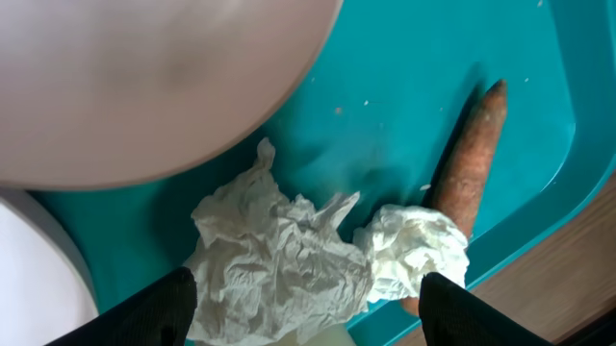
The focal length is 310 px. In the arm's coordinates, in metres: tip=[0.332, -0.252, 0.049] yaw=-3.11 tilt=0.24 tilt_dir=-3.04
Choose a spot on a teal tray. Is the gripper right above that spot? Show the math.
Teal tray: pixel (414, 53)
Where the gripper would land: (290, 234)
Offset right in the image ≈ 0.057 m
Offset up in the image ≈ 0.061 m
Image right, in the arm's axes = (cos(yaw), sin(yaw)) = (cos(-3.11), sin(-3.11)) = (-1.000, -0.032)
Image up, in the arm's axes = (-sin(yaw), cos(yaw)) = (0.032, -1.000)
Move = offset right · image right + offset up · image up = 0.057 · (-1.000, -0.032) + 0.061 · (0.032, -1.000) = (-0.055, -0.063) m
Target = tip + move = (0.332, -0.252) + (-0.055, -0.063) = (0.277, -0.315) m
Length of the move = √((-0.055)² + (-0.063)²) = 0.084 m
Lined up (within 0.02 m)? 0.084 ≥ 0.02, so no
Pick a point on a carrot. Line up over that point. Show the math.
Carrot: pixel (456, 200)
Where the gripper would land: (290, 234)
Offset right in the image ≈ 0.080 m
Offset up in the image ≈ -0.002 m
Image right, in the arm's axes = (cos(yaw), sin(yaw)) = (cos(-3.11), sin(-3.11)) = (-1.000, -0.032)
Image up, in the arm's axes = (-sin(yaw), cos(yaw)) = (0.032, -1.000)
Move = offset right · image right + offset up · image up = 0.080 · (-1.000, -0.032) + (-0.002) · (0.032, -1.000) = (-0.080, -0.001) m
Target = tip + move = (0.332, -0.252) + (-0.080, -0.001) = (0.252, -0.253) m
Length of the move = √((-0.080)² + (-0.001)²) = 0.080 m
Lined up already (within 0.02 m)? 0.080 ≥ 0.02, so no
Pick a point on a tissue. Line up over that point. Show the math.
Tissue: pixel (411, 241)
Where the gripper would land: (290, 234)
Offset right in the image ≈ 0.054 m
Offset up in the image ≈ -0.014 m
Image right, in the arm's axes = (cos(yaw), sin(yaw)) = (cos(-3.11), sin(-3.11)) = (-1.000, -0.032)
Image up, in the arm's axes = (-sin(yaw), cos(yaw)) = (0.032, -1.000)
Move = offset right · image right + offset up · image up = 0.054 · (-1.000, -0.032) + (-0.014) · (0.032, -1.000) = (-0.054, 0.012) m
Target = tip + move = (0.332, -0.252) + (-0.054, 0.012) = (0.278, -0.240) m
Length of the move = √((-0.054)² + 0.012²) = 0.055 m
Lined up already (within 0.02 m)? 0.055 ≥ 0.02, so no
